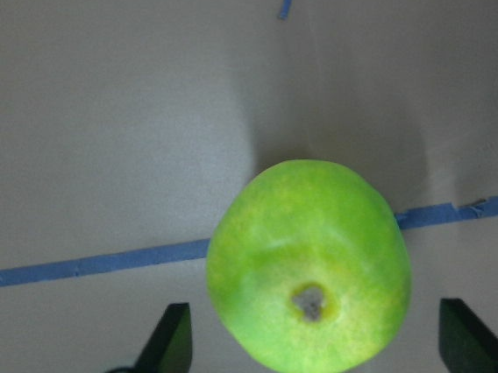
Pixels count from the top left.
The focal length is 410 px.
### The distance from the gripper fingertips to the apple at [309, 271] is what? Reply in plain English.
Measured from the fingertips, the apple at [309, 271] is 3.8 cm away.

